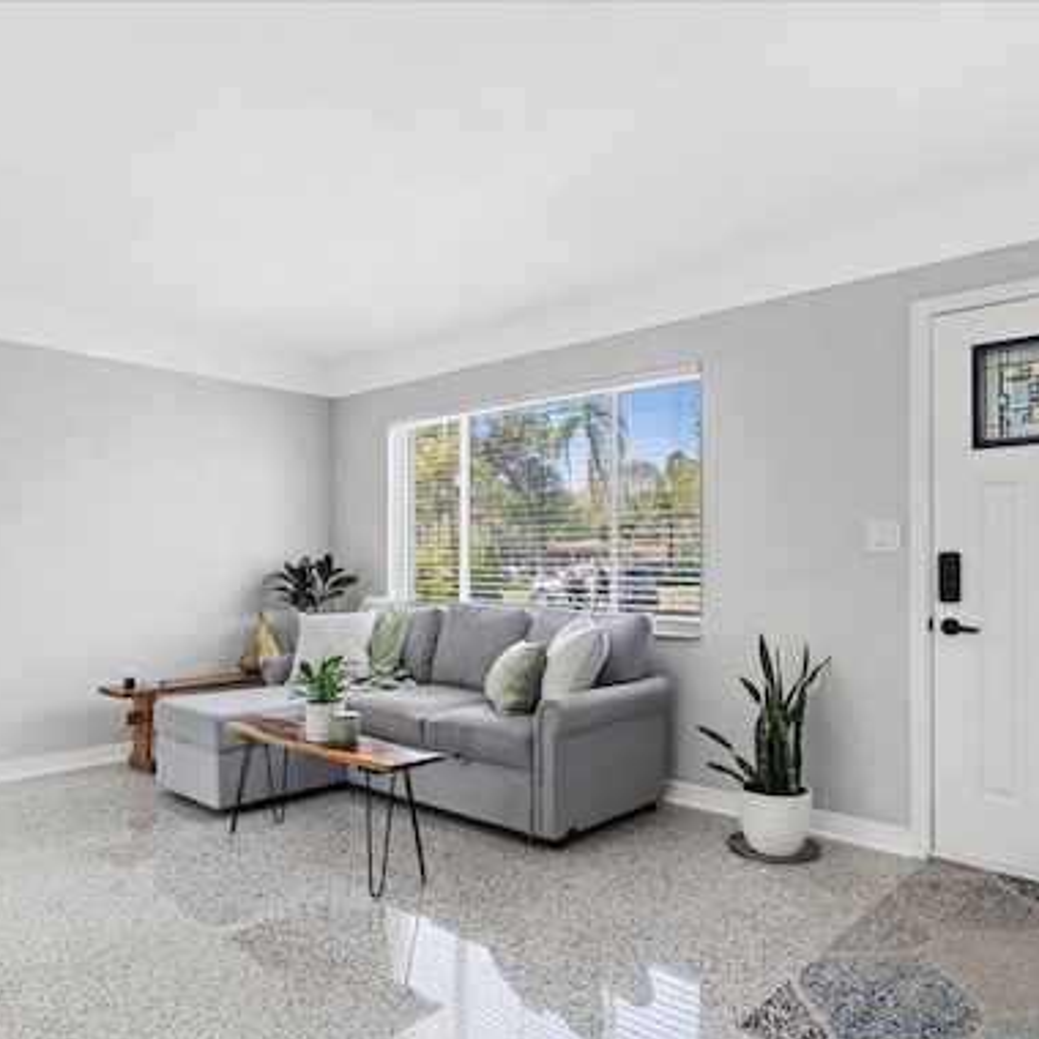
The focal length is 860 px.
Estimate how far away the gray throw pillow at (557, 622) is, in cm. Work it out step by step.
Opposite edges: (529, 622), (587, 622)
Actual size ≈ 29.2 cm
Apparent size = 587 - 529 = 58 px
Distance = focal length × actual size / apparent size = 860 × 29.2 / 58 = 433.0 cm
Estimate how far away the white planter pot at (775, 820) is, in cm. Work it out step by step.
Opposite edges: (739, 822), (812, 822)
Actual size ≈ 28.2 cm
Apparent size = 812 - 739 = 73 px
Distance = focal length × actual size / apparent size = 860 × 28.2 / 73 = 332.2 cm
